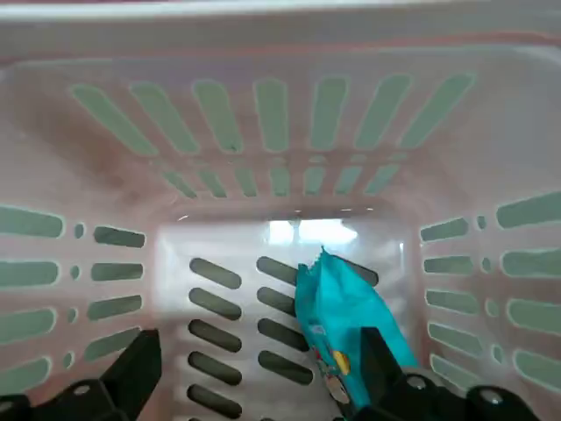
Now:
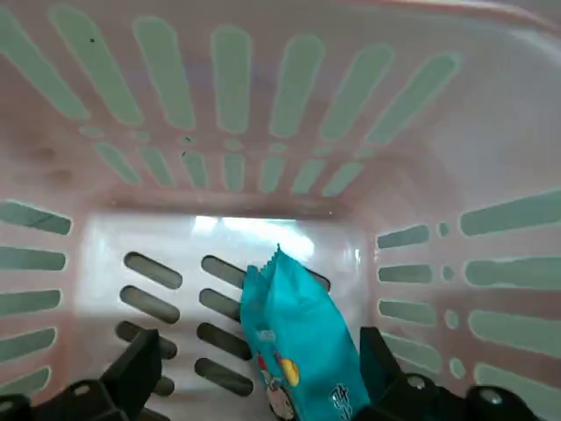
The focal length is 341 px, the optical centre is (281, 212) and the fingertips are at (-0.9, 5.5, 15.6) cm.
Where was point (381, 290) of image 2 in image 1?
[427, 281]
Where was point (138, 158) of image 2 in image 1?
[195, 178]
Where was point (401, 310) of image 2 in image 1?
[445, 299]
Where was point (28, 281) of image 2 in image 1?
[115, 289]
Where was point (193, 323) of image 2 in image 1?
[254, 319]
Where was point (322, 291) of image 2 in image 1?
[367, 287]
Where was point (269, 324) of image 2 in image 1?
[319, 319]
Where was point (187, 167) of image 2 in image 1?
[238, 181]
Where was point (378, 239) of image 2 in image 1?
[421, 231]
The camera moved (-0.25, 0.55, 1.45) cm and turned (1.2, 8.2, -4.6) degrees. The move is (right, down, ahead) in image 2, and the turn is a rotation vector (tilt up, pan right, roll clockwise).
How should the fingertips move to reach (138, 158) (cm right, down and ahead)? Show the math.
Same point in image 1: (195, 178)
Lens distortion: small
Corrected for the turn = (195, 178) rotated by (-1.2, -8.2, 4.6) degrees = (144, 175)
Disparity in y = 175 - 158 = 17 px
Pixels from centre = 175 - 212 = -37 px
Depth = (focal length * move down - pixels from centre * move ahead) / disparity = (341 * 0.55 - (-37) * 1.45) / 17 = (187.55 - (-53.65)) / 17 = 241.2 / 17 = 14.2 cm
Right of the camera = (x - centre x) * depth / focal length = (138 - 281) * 14.2 / 341 = -6.0 cm
Down from the camera = (y - centre y) * depth / focal length = (158 - 212) * 14.2 / 341 = -2.2 cm
Offset = (right, down, depth) - fingertips = (-6.0, -2.2, 14.2) - (-0.9, 5.5, 15.6) = (-5.1, -7.7, -1.4) cm
Would closing now pinch that exact spot? no
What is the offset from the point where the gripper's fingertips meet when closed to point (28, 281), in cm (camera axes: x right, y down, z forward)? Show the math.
Same point in image 1: (115, 289)
Lens distortion: small, but the parallax is too slight for a reliable depth
Estimated depth ~ 14.2 cm
Right of the camera ~ -10.7 cm
Down from the camera ~ 2.9 cm
Offset = (right, down, depth) - fingertips = (-10.7, 2.9, 14.2) - (-0.9, 5.5, 15.6) = (-9.8, -2.6, -1.4) cm
Would closing now pinch that exact spot? no
